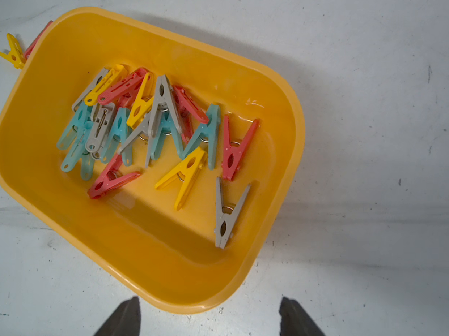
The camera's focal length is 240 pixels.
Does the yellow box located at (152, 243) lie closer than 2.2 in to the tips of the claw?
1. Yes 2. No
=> 2
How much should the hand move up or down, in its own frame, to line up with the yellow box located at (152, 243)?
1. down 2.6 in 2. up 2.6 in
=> 1
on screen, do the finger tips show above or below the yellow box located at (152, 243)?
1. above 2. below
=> 2
